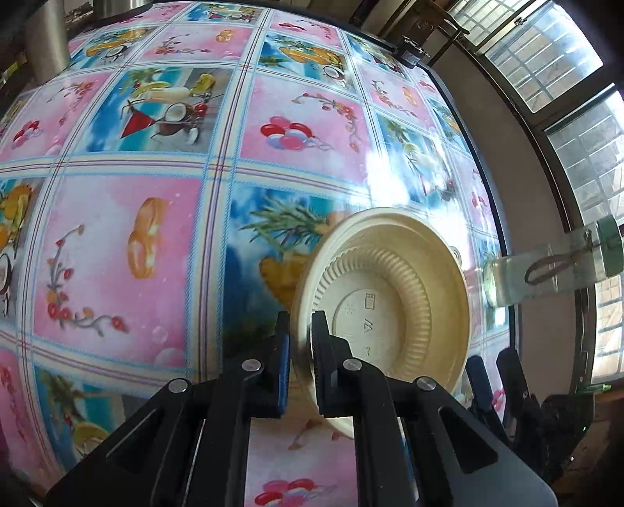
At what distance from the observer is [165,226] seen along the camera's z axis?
13.6 cm

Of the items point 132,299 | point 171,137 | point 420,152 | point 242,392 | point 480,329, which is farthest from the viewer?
point 420,152

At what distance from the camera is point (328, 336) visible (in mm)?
95

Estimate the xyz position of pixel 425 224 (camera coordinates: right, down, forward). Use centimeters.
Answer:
(8.7, -2.2, 14.9)

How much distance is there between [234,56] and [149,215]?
214 mm

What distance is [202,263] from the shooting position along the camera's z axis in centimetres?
13.9

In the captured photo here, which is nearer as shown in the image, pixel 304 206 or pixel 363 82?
pixel 304 206

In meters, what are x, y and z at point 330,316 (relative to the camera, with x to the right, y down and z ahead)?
(0.020, 0.040, 0.154)

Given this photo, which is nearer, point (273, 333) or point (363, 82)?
point (273, 333)

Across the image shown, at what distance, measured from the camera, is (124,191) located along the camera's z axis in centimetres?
13.0

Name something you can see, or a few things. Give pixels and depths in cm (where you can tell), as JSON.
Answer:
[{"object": "clear water bottle", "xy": [546, 273]}, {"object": "cream bowl", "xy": [394, 308], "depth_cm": 17.2}, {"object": "table", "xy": [156, 218], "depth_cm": 13.5}]

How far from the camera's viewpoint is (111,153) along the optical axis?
0.131 metres

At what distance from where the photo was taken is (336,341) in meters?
0.095

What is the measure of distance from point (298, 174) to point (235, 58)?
17.6 cm

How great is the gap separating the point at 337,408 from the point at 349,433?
5.2 centimetres

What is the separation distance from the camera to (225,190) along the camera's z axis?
0.510ft

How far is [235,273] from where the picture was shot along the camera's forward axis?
0.145 metres

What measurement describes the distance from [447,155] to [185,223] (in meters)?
0.350
